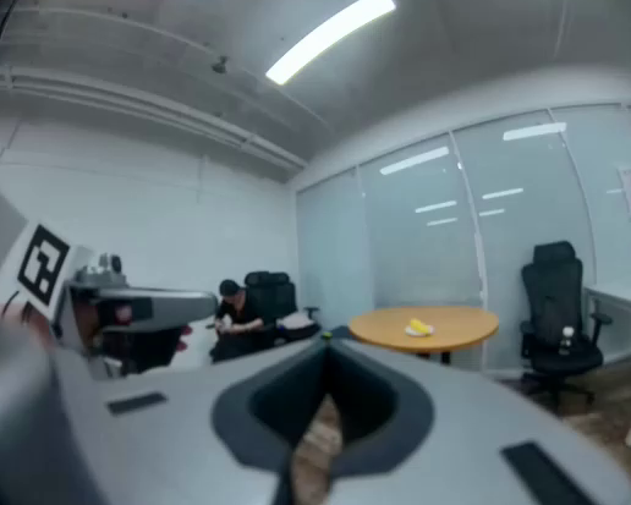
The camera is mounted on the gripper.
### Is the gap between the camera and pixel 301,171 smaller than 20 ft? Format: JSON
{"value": true}

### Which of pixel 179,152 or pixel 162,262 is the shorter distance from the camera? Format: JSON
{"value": "pixel 162,262"}

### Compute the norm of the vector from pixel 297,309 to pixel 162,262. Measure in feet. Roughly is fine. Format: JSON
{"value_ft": 6}

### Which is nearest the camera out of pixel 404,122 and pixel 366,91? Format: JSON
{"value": "pixel 404,122"}

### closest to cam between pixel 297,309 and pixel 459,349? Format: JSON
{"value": "pixel 459,349"}

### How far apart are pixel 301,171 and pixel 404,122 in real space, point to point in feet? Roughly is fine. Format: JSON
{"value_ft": 5}

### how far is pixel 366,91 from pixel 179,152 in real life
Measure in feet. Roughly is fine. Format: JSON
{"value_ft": 8}

